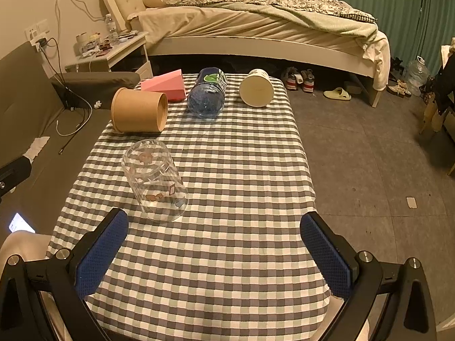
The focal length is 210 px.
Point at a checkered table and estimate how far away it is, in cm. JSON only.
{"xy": [249, 168], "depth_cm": 31.7}
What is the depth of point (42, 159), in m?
0.629
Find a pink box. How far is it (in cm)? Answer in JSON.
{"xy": [167, 86], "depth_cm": 42.2}
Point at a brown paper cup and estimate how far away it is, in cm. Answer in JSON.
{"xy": [139, 110], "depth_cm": 33.4}
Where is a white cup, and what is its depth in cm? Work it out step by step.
Location: (257, 88)
Edges: (246, 75), (267, 105)
Apparent size = √((267 - 246)² + (105 - 75)²) = 37 px
Actual size ≈ 7.5 cm
Depth = focal length · actual size / apparent size = 210 · 7.5 / 37 = 42.6 cm
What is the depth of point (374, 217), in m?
0.716
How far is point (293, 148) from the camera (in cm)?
34.0
